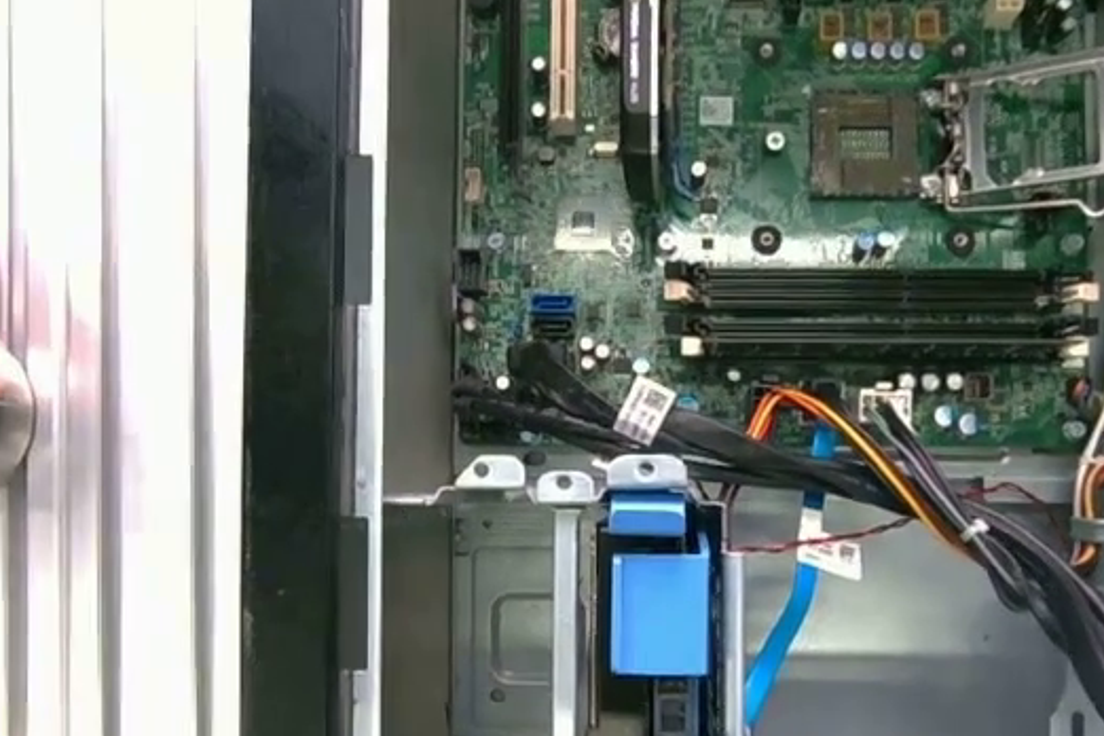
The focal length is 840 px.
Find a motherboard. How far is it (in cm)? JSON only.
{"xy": [707, 191], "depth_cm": 33.0}
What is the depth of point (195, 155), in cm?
35.2
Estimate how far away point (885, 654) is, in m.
0.34
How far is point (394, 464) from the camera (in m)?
0.20
